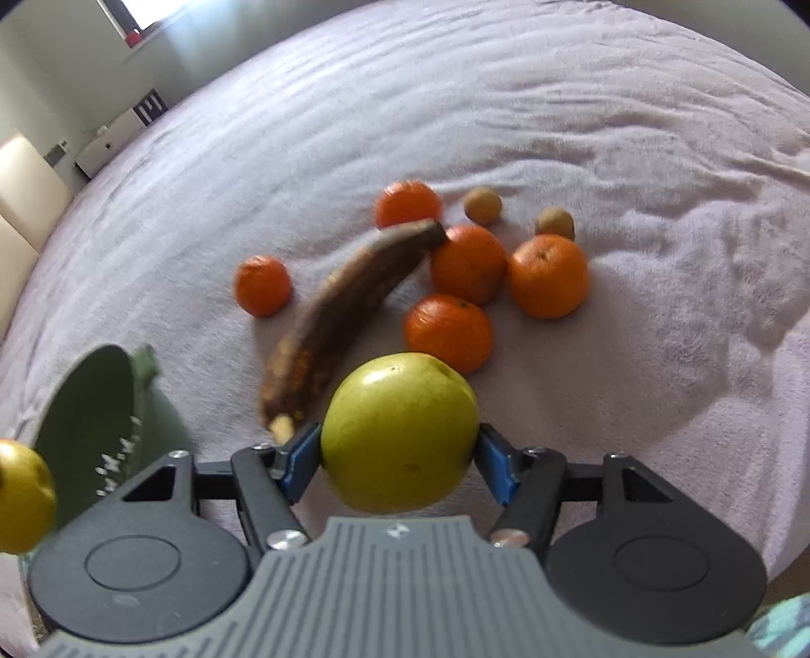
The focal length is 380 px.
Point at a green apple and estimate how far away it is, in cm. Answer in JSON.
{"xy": [400, 430], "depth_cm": 11.0}
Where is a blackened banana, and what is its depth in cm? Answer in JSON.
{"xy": [350, 314], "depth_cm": 22.4}
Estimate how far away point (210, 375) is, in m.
0.27
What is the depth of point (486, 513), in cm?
16.7
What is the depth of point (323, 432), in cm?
12.1
